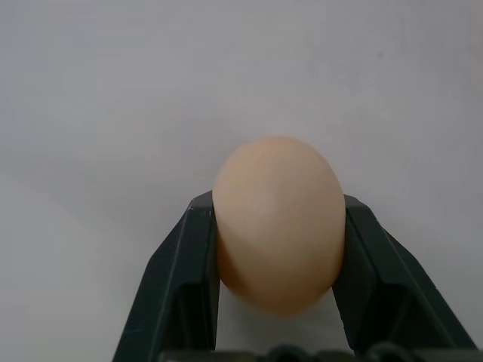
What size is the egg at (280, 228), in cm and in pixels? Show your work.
Actual span ≈ 4.4 cm
Endpoints: (274, 137), (287, 314)
Apparent span = √((287 - 274)² + (314 - 137)²) = 177 px
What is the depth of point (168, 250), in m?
0.065
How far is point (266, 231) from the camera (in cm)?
6.6
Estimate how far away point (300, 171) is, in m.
0.070
